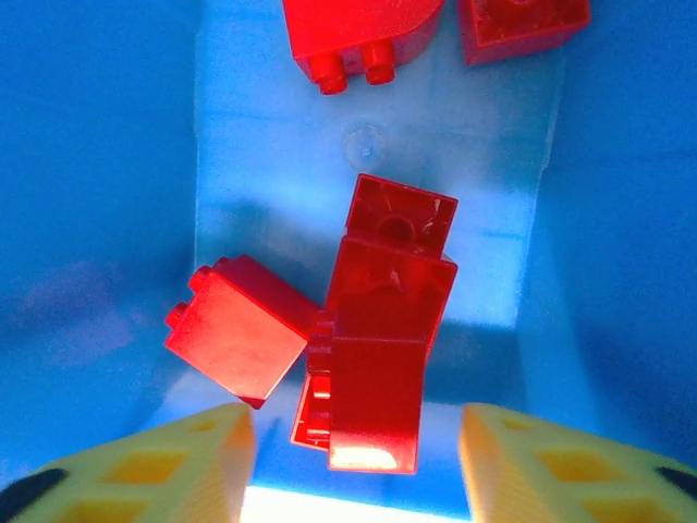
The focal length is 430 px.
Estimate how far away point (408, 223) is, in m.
0.129
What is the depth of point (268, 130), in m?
0.154
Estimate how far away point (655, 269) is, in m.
0.089
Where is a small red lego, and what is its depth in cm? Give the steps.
Pixel: (502, 29)
Endpoints: (462, 32), (575, 32)
Apparent size = 575 - 462 = 113 px
True size: about 3.3 cm
Depth = focal length * true size / apparent size = 430 * 3.3 / 113 = 12.6 cm
